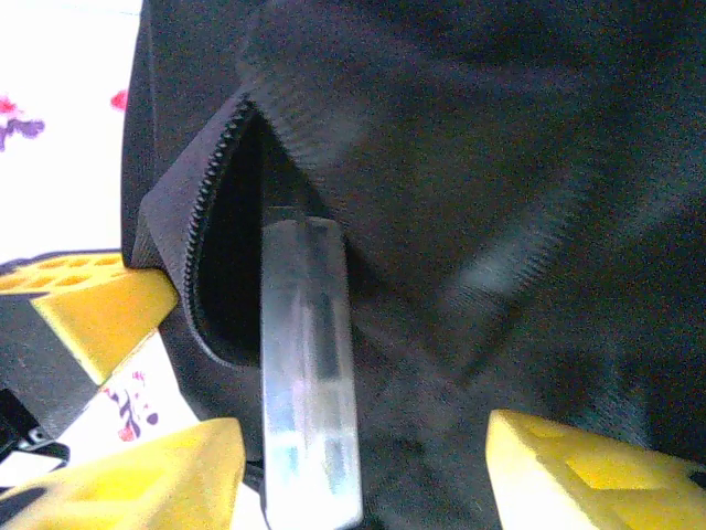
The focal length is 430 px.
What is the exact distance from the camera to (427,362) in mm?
119

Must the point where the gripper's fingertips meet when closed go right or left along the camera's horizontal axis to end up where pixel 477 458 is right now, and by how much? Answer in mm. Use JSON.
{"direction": "right", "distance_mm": 31}

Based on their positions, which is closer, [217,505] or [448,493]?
[217,505]

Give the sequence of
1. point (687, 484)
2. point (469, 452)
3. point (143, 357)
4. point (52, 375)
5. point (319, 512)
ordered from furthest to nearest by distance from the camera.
1. point (143, 357)
2. point (52, 375)
3. point (469, 452)
4. point (319, 512)
5. point (687, 484)

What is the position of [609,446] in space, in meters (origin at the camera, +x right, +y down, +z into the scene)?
(0.043, 0.030, 0.072)

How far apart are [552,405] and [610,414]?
12mm

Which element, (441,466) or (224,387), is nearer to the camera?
(441,466)

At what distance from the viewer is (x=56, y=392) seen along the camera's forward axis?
0.143m

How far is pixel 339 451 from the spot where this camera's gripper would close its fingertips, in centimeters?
0.8

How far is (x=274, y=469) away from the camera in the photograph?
0.280ft

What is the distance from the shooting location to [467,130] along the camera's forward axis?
0.233 ft

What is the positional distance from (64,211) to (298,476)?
2.186 feet

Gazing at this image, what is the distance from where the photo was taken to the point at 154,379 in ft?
2.165

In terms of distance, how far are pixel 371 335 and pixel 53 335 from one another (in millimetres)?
101

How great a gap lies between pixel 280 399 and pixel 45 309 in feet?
0.304

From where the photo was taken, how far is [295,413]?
0.087 m

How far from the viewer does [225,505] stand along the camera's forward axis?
0.083 m

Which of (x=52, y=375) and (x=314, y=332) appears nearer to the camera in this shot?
(x=314, y=332)

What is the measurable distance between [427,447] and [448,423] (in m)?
0.014

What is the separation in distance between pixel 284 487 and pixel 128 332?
0.090 metres

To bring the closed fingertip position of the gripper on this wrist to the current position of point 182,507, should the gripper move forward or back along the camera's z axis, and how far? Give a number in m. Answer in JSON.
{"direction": "back", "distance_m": 0.028}

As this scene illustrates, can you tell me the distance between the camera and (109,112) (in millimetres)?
615

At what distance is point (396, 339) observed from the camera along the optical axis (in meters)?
0.122

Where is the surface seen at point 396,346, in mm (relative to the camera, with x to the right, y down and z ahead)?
(12, 23, 123)

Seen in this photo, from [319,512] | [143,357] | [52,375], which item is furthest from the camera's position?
[143,357]

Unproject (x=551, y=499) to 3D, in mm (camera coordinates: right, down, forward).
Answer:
(29, 35, 64)

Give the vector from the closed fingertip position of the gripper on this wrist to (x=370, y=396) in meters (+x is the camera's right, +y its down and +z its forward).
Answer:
(0.003, 0.005, 0.043)
